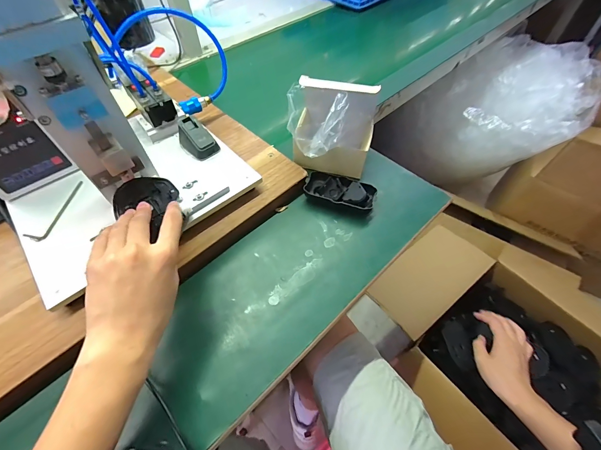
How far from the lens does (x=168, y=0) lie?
0.663 metres

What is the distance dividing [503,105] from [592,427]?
957mm

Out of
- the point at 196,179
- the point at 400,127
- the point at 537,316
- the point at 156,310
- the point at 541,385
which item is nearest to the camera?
the point at 156,310

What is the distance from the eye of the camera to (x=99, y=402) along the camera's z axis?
8.88 inches

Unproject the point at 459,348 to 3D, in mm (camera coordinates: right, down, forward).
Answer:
(377, 294, 686)

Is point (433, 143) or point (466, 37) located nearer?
point (466, 37)

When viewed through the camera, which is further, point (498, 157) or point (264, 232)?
point (498, 157)

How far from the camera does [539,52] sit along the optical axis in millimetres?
1029

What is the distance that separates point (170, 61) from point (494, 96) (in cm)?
103.2

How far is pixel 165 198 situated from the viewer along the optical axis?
35.8cm

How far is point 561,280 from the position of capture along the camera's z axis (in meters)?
0.932

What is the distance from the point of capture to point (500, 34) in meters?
0.958

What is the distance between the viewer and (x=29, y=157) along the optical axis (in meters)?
0.397

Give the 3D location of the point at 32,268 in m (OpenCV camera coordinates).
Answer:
(-0.329, 0.053, 0.355)

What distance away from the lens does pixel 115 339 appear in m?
0.247

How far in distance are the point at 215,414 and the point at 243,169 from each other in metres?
0.318

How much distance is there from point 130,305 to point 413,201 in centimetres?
41.8

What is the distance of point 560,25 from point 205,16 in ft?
5.744

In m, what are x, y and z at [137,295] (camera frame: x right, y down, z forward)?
(-0.147, 0.064, 0.260)

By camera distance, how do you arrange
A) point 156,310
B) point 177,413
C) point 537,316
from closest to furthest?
point 156,310
point 177,413
point 537,316

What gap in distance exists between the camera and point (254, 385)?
0.327m

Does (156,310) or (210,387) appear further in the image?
(210,387)

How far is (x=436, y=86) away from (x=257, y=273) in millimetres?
977
